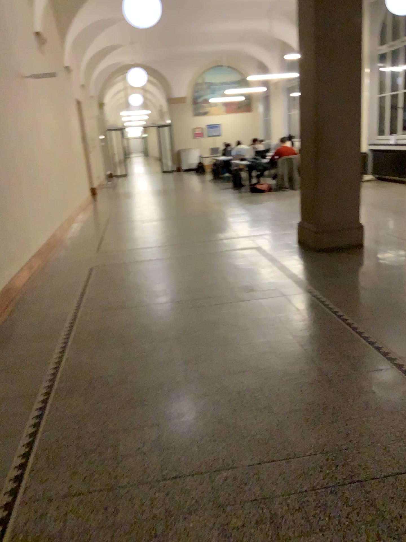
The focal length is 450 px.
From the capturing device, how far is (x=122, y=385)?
2732mm

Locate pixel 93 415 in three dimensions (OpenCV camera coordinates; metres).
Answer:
(-0.59, 0.81, 2.45)

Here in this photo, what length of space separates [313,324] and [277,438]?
139 cm

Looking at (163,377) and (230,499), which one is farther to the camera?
(163,377)

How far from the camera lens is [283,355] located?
295 centimetres

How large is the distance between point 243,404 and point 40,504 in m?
1.09

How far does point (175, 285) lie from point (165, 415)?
85.4 inches

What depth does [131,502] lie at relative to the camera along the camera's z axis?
6.02 ft

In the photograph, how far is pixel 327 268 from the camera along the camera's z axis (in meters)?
4.66

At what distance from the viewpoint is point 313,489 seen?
72.1 inches

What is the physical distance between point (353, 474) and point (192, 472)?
678mm

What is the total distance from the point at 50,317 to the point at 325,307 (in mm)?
2335

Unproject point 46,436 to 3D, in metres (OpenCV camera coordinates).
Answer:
(-0.79, 0.87, 2.31)

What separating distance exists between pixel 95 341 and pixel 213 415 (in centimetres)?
134

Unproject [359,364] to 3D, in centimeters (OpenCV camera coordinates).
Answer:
(96, 60, 277)

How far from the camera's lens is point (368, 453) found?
2004 mm

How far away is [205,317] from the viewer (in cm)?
367

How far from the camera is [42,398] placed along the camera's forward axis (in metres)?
2.66

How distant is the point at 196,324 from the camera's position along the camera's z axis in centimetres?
356
